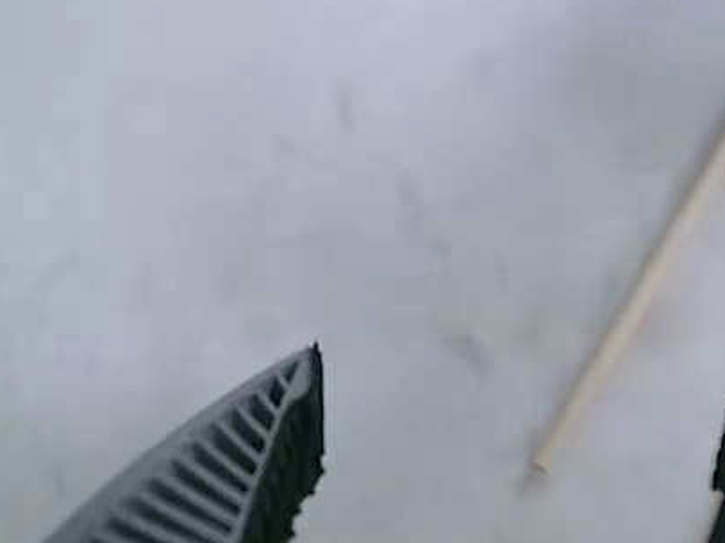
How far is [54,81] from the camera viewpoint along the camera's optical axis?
0.949 ft

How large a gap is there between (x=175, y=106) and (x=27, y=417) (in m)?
0.11

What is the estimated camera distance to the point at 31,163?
273 millimetres

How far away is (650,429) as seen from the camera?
19.2 cm

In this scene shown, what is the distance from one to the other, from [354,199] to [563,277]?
0.214 ft

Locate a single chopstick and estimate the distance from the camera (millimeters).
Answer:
[704, 186], 216 millimeters

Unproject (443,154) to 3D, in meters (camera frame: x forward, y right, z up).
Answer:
(0.239, 0.024, 0.035)

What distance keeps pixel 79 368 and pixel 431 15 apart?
0.16 metres

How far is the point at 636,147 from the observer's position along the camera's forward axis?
0.741 feet

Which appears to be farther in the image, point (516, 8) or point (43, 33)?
point (43, 33)

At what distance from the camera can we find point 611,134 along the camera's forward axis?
0.753ft

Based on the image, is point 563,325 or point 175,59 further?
point 175,59

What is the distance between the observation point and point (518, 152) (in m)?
0.23

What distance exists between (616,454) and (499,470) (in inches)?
1.08

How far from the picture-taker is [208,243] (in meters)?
0.24

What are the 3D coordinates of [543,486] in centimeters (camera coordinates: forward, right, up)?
(19.2, 4.2, -5.0)

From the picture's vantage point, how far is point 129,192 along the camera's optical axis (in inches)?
10.18
